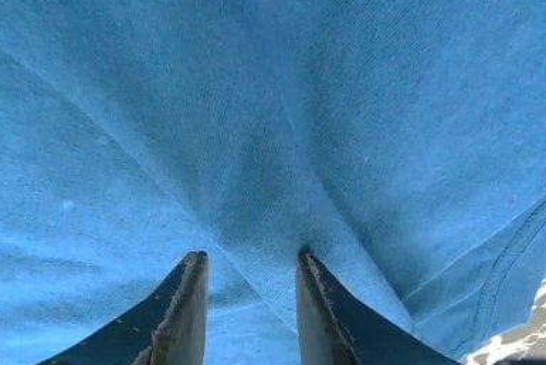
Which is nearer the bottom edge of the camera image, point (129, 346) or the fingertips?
Point (129, 346).

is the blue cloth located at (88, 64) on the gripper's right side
Nope.

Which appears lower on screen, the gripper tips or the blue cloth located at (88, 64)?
The gripper tips.

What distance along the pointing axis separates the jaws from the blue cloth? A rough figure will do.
18 mm.

